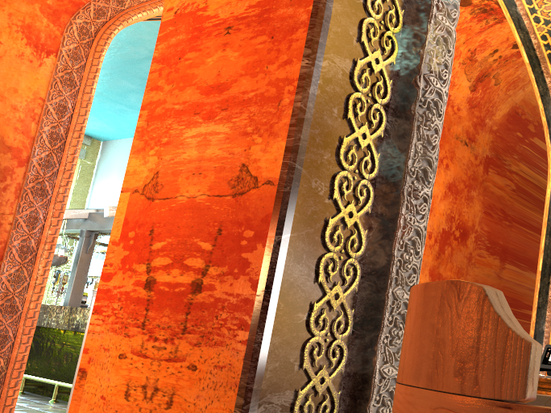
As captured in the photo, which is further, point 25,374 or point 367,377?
point 25,374

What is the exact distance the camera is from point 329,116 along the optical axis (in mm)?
2836

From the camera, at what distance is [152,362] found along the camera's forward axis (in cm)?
298

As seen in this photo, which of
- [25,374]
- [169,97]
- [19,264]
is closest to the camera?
[169,97]

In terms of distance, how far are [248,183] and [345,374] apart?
0.88 meters

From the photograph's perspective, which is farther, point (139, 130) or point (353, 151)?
point (139, 130)

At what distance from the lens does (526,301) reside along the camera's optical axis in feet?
34.0

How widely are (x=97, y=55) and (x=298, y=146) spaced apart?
340cm

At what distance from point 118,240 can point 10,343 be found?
90.8 inches

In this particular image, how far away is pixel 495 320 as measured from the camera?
89 centimetres

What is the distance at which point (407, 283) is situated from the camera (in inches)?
118

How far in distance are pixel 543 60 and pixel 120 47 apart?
18.1ft

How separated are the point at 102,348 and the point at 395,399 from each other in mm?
2352

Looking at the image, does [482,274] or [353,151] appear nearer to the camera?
[353,151]

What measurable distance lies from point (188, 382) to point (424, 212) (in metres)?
1.20

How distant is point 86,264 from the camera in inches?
428

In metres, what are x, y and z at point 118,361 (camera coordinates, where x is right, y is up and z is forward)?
(-0.62, -0.65, 3.16)

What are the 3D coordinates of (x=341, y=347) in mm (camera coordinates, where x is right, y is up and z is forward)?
(274, -579, 2839)

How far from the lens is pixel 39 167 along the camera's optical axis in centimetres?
548

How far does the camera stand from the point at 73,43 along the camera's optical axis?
18.6 feet

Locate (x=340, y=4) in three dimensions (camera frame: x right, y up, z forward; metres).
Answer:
(0.25, 0.83, 2.89)

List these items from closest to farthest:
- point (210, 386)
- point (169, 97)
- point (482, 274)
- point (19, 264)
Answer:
1. point (210, 386)
2. point (169, 97)
3. point (19, 264)
4. point (482, 274)

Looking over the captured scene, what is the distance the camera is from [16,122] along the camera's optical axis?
542 centimetres
